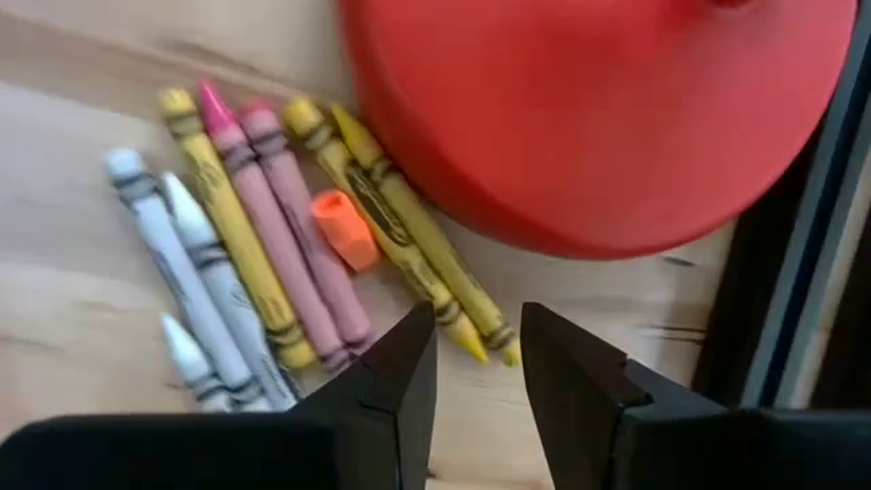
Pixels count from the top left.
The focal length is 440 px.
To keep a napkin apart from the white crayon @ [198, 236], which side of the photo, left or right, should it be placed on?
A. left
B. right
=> B
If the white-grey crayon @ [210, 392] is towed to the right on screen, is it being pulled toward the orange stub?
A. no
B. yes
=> B
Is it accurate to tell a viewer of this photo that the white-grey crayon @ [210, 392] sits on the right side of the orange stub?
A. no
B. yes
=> A
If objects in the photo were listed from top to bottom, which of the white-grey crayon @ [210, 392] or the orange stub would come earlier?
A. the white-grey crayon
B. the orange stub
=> B
